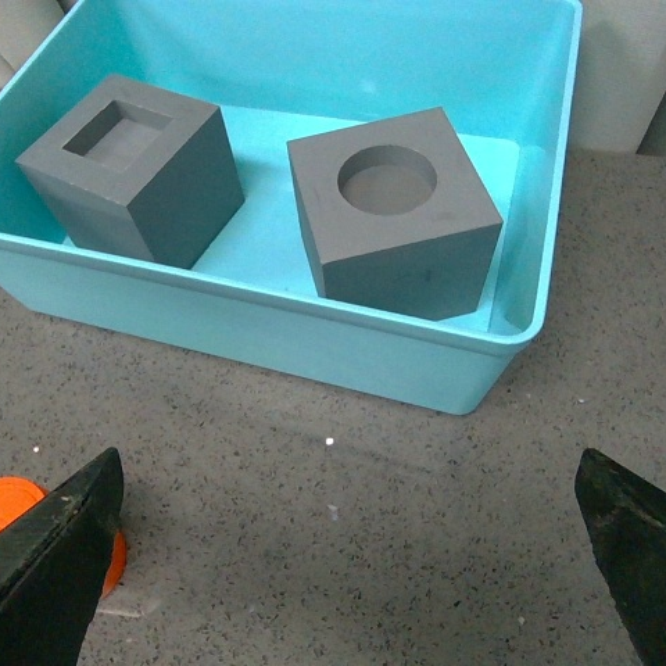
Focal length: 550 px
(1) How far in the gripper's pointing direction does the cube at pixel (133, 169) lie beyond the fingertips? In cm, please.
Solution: The cube at pixel (133, 169): 24 centimeters.
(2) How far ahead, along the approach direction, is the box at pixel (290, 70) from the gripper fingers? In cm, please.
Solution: Looks like 38 centimeters.
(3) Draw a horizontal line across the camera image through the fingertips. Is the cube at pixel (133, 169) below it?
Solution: No.
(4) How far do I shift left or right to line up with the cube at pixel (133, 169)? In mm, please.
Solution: From here, 98 millimeters to the left.
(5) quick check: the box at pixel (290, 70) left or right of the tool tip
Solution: Should be left.
